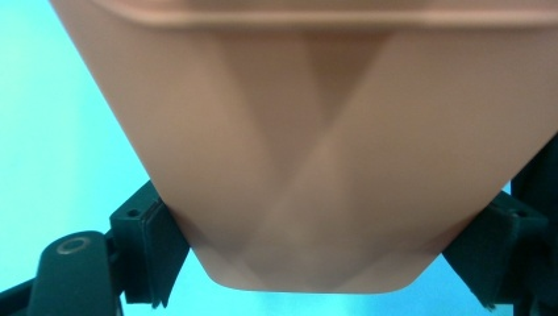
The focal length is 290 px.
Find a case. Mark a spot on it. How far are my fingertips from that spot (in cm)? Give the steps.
Where the fingertips would meet: at (305, 174), depth ~ 11.2 cm
Case: at (316, 144), depth ~ 4.7 cm
Ahead = object depth - fingertip depth = 4.7 - 11.2 = -6.5 cm
Right of the fingertips ~ -0.4 cm
Down from the fingertips ~ -0.9 cm
Total distance = sqrt(ahead**2 + right**2 + down**2) = sqrt((-6.5)**2 + (-0.4)**2 + (-0.9)**2) = 6.6 cm
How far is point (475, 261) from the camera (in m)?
0.07
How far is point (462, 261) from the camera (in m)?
0.07
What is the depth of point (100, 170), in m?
0.17
